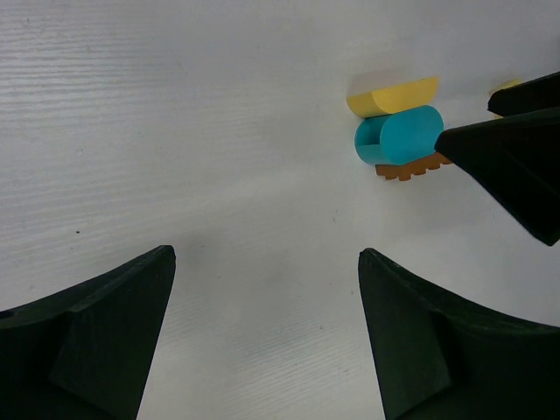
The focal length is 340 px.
- camera-to-surface at 409,159 distance (mm): 256
- measured depth of the surface at 106,227 (mm): 209
- camera-to-surface at 367,29 distance (mm): 261
- distance from the surface at 181,183 to the surface at 176,276 (mm): 63
- the surface at 129,114 z-depth (mm): 205
- direct distance the surface at 409,159–the surface at 129,114 (mm): 196
- the surface at 132,65 observed depth (mm): 202
- est. distance the surface at 367,29 to the surface at 106,227 (mm): 237
